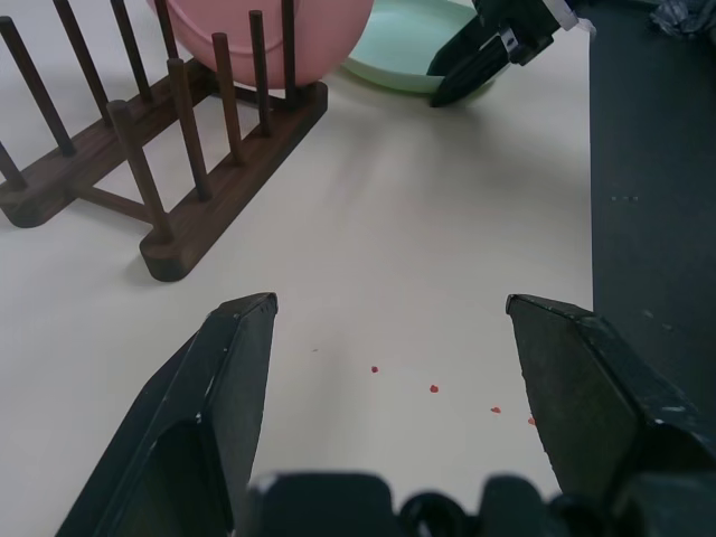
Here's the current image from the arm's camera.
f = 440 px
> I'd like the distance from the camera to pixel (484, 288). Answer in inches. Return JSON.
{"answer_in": 9.3}
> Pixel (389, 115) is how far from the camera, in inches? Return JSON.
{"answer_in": 13.4}
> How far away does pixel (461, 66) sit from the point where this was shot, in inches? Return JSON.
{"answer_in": 13.2}
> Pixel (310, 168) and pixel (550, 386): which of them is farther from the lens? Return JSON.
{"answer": "pixel (310, 168)"}
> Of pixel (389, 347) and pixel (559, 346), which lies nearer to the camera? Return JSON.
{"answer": "pixel (559, 346)"}
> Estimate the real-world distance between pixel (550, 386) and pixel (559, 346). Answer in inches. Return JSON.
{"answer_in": 0.3}
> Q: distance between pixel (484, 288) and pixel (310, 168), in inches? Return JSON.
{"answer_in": 5.4}
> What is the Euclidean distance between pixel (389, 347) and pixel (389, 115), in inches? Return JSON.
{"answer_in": 8.1}
